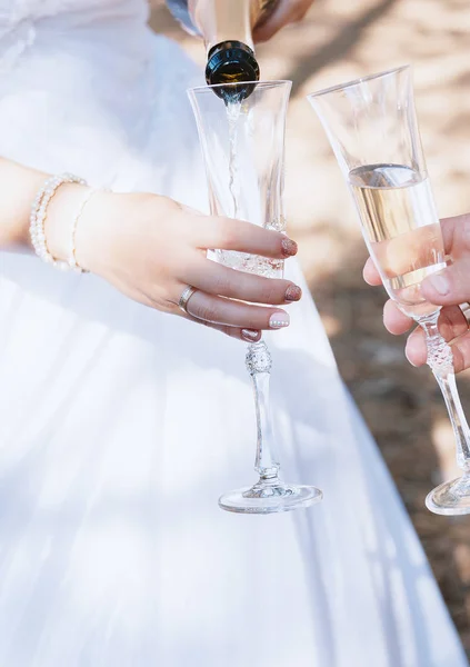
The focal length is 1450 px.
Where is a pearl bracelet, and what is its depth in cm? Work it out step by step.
Position in the image: (41, 220)
Edges: (50, 264), (56, 176)
Size in pixels = sqrt((56 - 50)^2 + (264 - 176)^2) = 88 px
True size: about 5.3 cm
Depth = focal length * true size / size in pixels = 1450 * 5.3 / 88 = 87.3 cm
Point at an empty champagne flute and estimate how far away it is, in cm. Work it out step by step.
Position in the image: (252, 201)
Edges: (239, 85), (272, 511)
Size in pixels = sqrt((272 - 239)^2 + (511 - 85)^2) = 427 px
True size: about 23.0 cm
Depth = focal length * true size / size in pixels = 1450 * 23.0 / 427 = 78.1 cm
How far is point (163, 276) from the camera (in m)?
0.82
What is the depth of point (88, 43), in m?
1.03
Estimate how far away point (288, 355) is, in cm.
91.1
